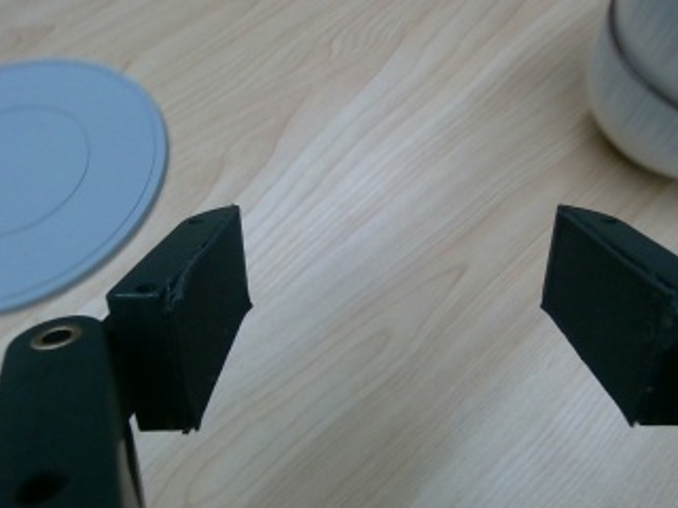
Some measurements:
Which sits further from the lens, the plate at [18, 180] or pixel [560, 274]?
=> The plate at [18, 180].
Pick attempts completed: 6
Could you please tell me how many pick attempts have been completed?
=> 6 pick attempts
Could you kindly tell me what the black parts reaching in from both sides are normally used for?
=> They are normally used for grasping and holding objects.
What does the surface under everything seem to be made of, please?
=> It seems to be made of wood or a wood-effect laminate.
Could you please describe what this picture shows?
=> Two black gripper jaws are held over a pale wood-grain surface, with a flat blue-grey disc at the left and part of a rounded, light grey object at the upper right.
